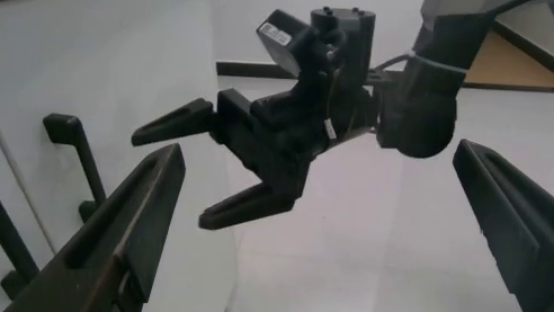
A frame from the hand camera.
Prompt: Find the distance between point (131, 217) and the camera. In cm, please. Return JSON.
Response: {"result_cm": 9.0}

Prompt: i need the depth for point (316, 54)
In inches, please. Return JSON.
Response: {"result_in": 10.0}

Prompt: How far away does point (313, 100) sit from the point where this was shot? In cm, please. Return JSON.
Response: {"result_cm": 28.0}

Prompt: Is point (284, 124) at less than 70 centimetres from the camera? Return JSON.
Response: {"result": true}

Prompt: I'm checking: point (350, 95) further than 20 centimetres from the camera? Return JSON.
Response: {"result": true}

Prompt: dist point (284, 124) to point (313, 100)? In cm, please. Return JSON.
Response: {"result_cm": 2.9}

